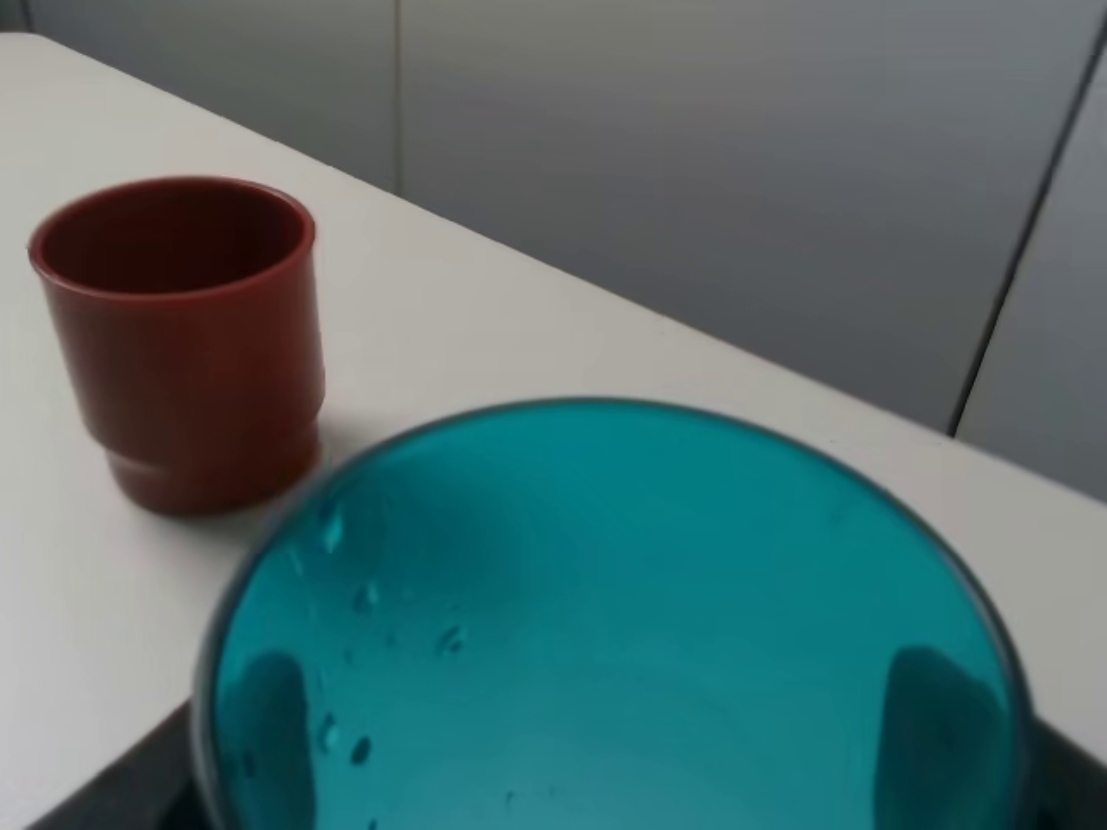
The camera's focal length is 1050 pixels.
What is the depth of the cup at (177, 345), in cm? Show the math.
True size ≈ 11.1 cm
Endpoints: (168, 178), (188, 513)
Size in the image = √((188 − 168)² + (513 − 178)²) = 336 px
Distance from the camera = focal length × true size / size in the image = 1050 × 11.1 / 336 = 34.7 cm
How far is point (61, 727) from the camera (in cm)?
27.6
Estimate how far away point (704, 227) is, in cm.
58.5
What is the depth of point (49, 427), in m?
0.368
